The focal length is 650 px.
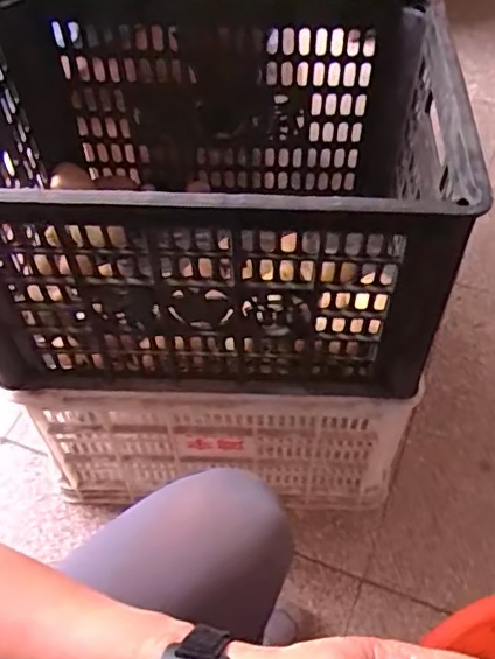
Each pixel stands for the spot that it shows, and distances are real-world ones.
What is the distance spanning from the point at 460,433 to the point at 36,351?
696 millimetres

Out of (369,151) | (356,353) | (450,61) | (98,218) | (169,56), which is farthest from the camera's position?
(369,151)

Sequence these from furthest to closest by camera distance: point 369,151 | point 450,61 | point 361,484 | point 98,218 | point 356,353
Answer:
1. point 361,484
2. point 369,151
3. point 356,353
4. point 450,61
5. point 98,218

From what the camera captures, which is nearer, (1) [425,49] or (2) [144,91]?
(1) [425,49]

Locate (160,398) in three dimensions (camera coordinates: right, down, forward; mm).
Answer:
(-101, 81, 763)

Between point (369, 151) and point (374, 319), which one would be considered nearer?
point (374, 319)

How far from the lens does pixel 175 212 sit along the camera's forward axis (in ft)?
1.72

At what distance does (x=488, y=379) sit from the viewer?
3.712 feet

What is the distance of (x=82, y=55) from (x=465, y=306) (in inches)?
31.39

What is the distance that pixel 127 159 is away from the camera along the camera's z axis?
888 millimetres

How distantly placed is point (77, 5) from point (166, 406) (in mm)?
456

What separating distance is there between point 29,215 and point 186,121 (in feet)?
1.16

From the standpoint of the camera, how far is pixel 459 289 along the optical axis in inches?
49.14

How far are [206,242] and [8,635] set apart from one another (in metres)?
0.34

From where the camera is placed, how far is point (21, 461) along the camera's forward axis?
1.05 metres

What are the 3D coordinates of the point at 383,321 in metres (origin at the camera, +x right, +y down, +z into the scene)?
(0.135, -0.008, 0.639)

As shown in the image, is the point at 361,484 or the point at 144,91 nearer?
the point at 144,91

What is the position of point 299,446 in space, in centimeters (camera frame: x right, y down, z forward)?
(6.9, 15.6, 85.8)

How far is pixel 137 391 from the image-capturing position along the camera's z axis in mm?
754

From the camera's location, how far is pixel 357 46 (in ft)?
2.42

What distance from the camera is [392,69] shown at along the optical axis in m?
0.75

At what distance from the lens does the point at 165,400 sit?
0.77 m

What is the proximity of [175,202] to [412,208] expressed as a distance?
0.608 ft
